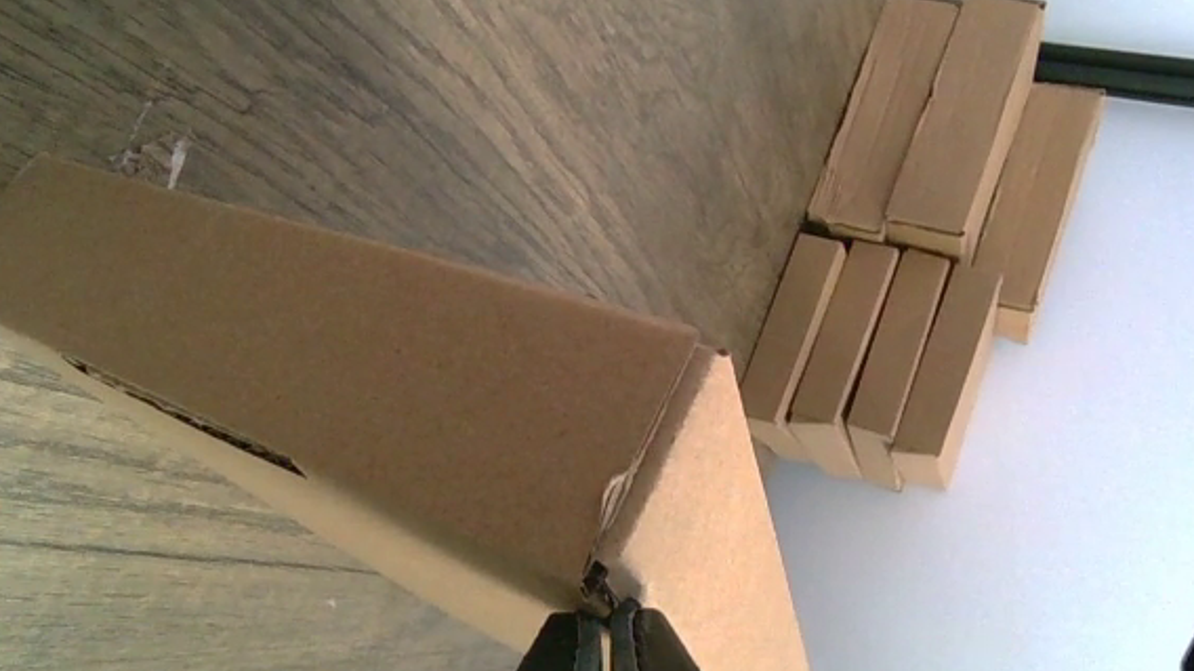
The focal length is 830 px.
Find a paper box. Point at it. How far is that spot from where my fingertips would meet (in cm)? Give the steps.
Where the fingertips would meet: pixel (604, 656), depth ≈ 9.5 cm
Paper box: pixel (961, 139), depth ≈ 55.2 cm
Ahead = object depth − fingertip depth = 55.2 − 9.5 = 45.7 cm
Right of the fingertips ≈ 24.4 cm
Down from the fingertips ≈ -18.1 cm
Distance = √(ahead² + right² + down²) = √(45.7² + 24.4² + (-18.1)²) = 54.9 cm
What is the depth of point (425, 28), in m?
0.220
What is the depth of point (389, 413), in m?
0.096
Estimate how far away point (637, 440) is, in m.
0.087
